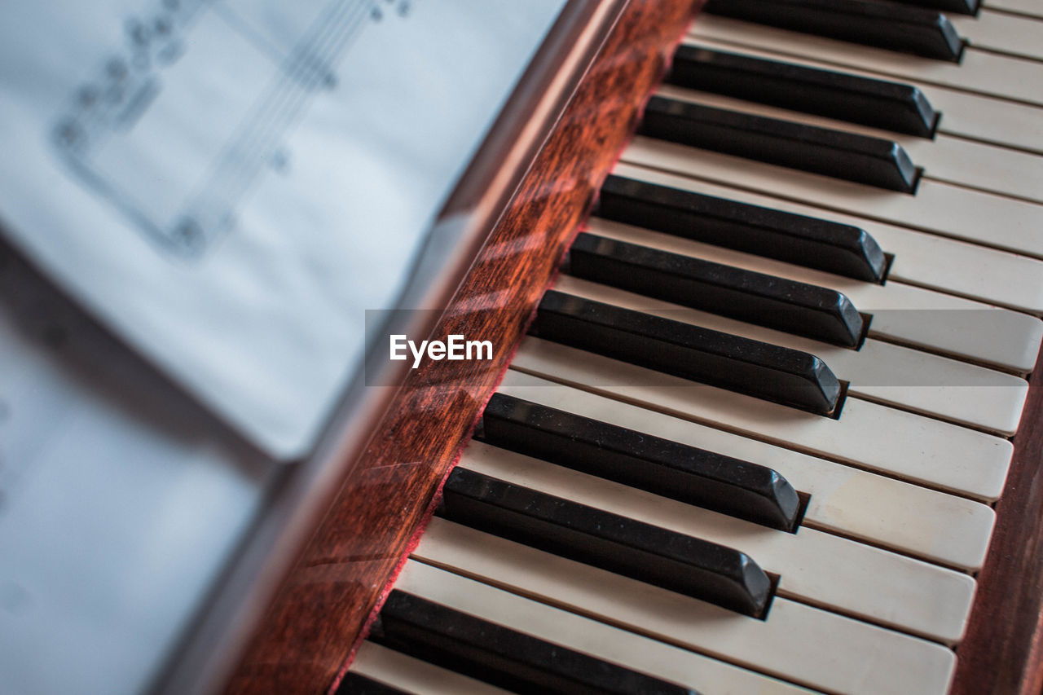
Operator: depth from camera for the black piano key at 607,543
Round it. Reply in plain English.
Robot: The black piano key at 607,543 sits about 32 cm away.
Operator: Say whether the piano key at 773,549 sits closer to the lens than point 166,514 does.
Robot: no
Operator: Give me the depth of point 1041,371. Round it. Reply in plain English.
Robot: 35 cm or so.
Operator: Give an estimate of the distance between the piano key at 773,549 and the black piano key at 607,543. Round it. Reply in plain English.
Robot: 4 cm or so.
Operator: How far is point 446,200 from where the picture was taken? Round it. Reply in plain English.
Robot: 29 cm.
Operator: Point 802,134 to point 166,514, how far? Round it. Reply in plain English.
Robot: That's roughly 24 cm.
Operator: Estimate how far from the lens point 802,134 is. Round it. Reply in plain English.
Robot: I'd estimate 38 cm.
